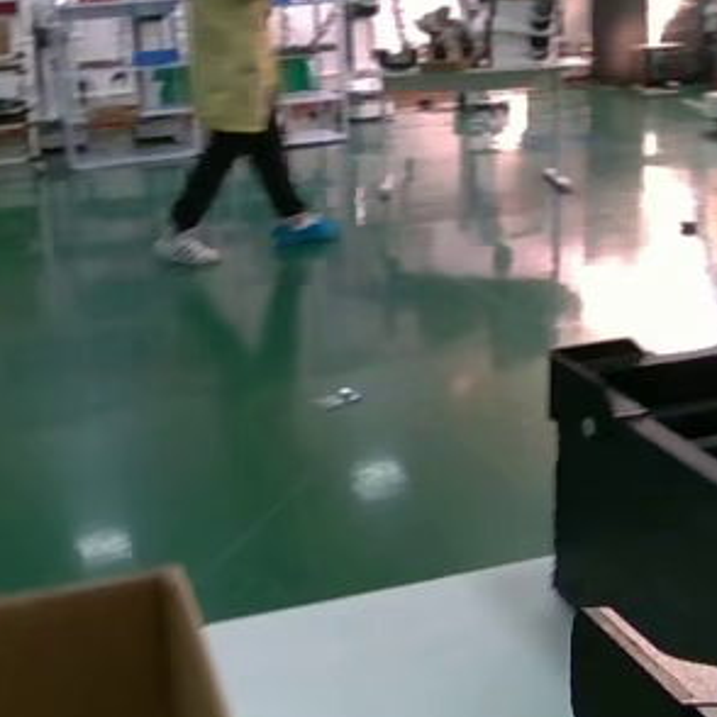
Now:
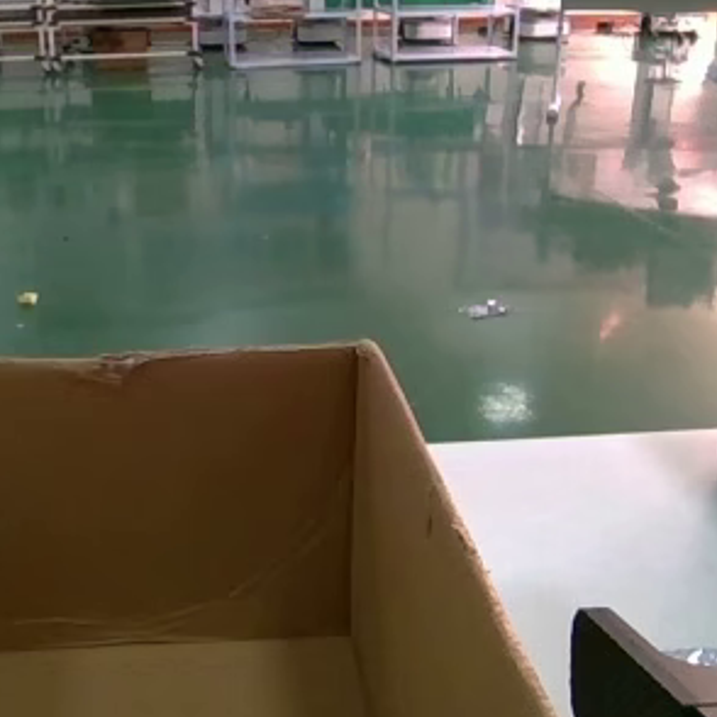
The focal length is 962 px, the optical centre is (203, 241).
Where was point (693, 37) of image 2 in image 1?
[505, 108]
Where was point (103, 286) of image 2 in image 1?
out of view
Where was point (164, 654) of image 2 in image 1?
out of view
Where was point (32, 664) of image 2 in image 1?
out of view
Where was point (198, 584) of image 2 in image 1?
out of view
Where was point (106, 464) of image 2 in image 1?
out of view
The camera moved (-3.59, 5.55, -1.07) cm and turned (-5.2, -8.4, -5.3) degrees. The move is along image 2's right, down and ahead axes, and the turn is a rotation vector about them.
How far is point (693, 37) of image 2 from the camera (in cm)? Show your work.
Match in image 1: (505, 108)
Lens distortion: small
Corrected for the turn = (505, 108) rotated by (5.2, 8.4, 5.3) degrees = (691, 44)
Shift in y = 44 − 37 = 7 px, too small to triangulate
Depth ≈ 631.5 cm
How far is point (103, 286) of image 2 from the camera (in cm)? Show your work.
Match in image 1: out of view, so can't triangulate
Depth ≈ 303.4 cm
